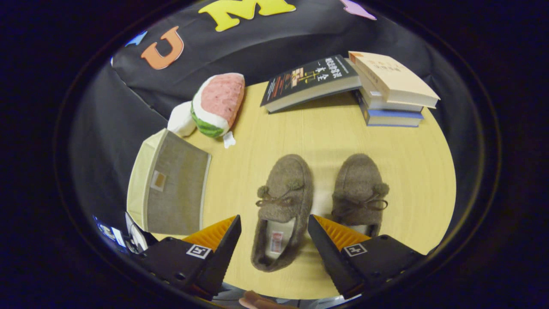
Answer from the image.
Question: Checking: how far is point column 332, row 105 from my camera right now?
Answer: 33 cm

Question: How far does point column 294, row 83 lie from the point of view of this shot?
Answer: 32 cm

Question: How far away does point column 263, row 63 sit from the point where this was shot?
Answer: 49 cm

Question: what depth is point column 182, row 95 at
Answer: 63 cm

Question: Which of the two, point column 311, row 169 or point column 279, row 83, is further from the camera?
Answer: Point column 279, row 83

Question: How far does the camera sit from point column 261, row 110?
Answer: 41 cm

